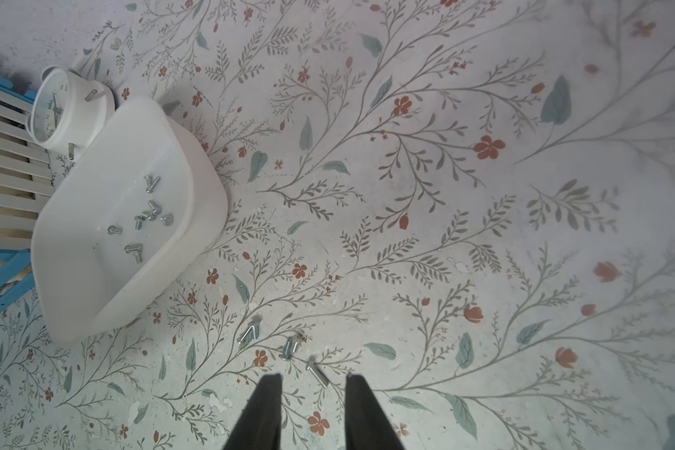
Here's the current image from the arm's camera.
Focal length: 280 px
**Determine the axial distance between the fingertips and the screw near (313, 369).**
107 millimeters or so.

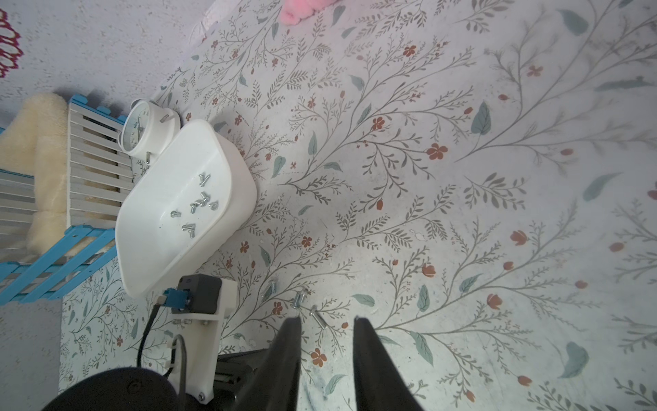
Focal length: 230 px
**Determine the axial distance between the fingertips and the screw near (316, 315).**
121 millimeters or so.

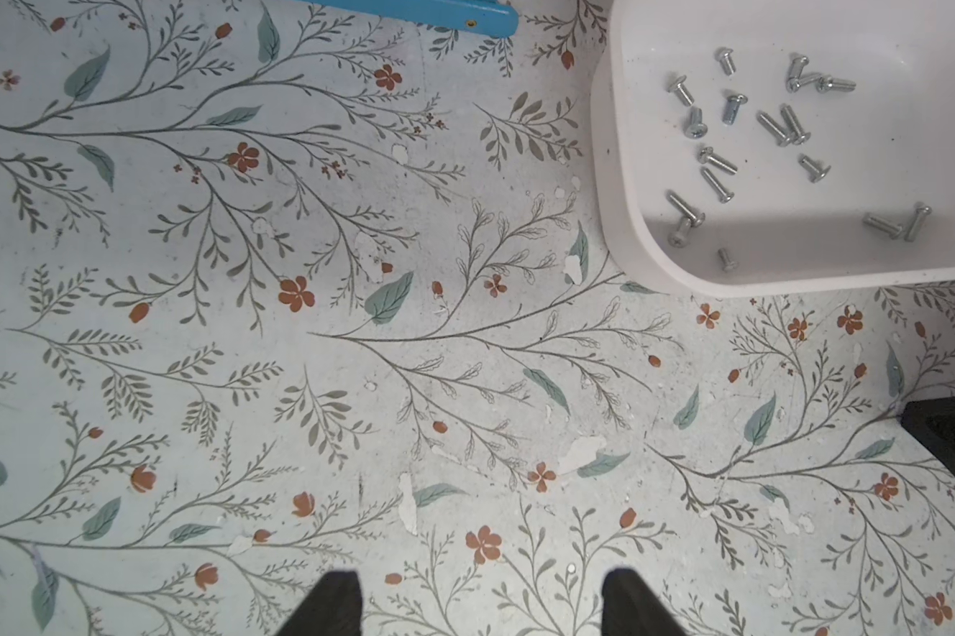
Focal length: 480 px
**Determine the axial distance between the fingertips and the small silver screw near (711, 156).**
240 millimeters or so.

